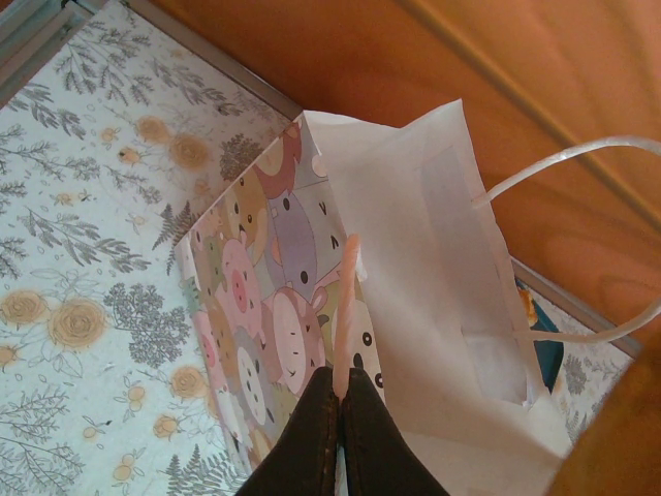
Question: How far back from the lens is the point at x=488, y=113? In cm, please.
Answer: 46 centimeters

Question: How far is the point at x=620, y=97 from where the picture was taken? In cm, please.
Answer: 39 centimeters

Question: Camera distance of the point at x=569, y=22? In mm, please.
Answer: 349 millimeters

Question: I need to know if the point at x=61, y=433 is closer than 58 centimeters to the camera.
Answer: Yes

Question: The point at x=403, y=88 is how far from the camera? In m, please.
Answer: 0.46 meters

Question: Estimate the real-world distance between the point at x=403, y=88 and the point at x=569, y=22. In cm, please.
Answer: 17 centimeters

